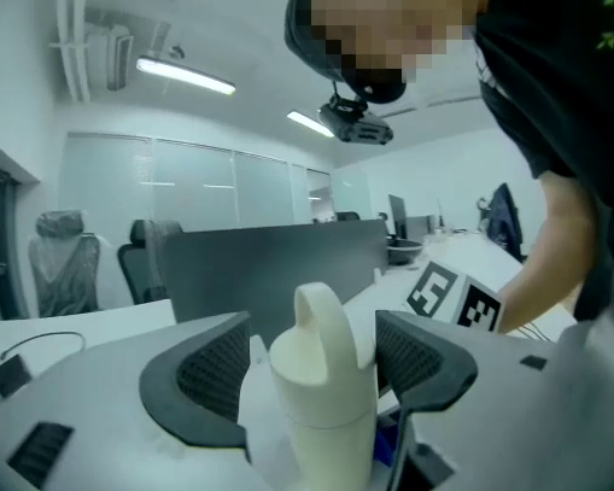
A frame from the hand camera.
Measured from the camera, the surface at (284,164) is 3266 millimeters away.
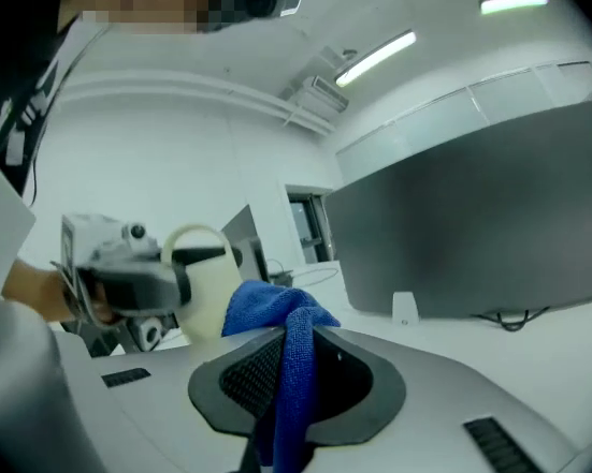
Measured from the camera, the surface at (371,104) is 2067 millimeters away.
